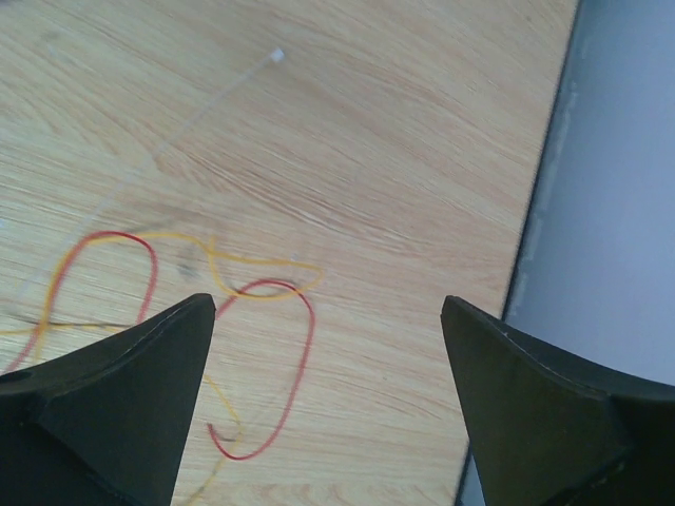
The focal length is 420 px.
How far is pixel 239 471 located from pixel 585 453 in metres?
0.29

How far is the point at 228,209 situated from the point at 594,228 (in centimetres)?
37.9

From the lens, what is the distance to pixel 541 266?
1.563 feet

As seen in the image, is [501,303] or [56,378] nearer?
[56,378]

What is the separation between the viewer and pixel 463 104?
371mm

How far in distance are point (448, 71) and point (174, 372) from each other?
0.34 m

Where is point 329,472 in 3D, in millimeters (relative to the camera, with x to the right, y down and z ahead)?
(-8, 177, 335)

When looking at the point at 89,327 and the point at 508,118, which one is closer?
the point at 89,327

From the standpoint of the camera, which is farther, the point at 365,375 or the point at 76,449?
the point at 365,375

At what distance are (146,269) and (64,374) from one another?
0.20 metres

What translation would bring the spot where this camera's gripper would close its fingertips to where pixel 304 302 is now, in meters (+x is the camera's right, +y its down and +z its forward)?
(-0.021, 0.017, 0.163)

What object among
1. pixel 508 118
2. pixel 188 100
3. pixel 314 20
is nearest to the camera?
pixel 188 100

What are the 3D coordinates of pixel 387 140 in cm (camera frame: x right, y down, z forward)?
(3.9, -9.3, 33.6)

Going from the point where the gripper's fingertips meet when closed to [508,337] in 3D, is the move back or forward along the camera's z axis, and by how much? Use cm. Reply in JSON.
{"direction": "back", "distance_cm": 4.8}

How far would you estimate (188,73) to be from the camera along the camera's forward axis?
0.855ft

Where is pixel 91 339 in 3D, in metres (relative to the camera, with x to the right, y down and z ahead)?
(-0.150, 0.051, 0.247)

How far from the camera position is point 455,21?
1.176 feet

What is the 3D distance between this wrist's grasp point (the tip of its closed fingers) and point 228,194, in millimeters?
159

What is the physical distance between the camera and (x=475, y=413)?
0.12 meters

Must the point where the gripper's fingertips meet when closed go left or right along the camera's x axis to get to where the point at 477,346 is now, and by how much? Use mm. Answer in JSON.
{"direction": "right", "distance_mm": 45}

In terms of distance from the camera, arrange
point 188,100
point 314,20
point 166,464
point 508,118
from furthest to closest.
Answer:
point 508,118
point 314,20
point 188,100
point 166,464

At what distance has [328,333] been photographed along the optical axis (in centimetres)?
32.4

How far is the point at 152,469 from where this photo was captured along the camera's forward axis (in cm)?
10.4

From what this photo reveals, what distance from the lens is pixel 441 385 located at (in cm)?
38.5

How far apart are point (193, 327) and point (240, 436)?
0.20 meters

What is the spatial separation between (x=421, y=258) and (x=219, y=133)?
0.636 feet

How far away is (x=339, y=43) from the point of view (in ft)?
1.01
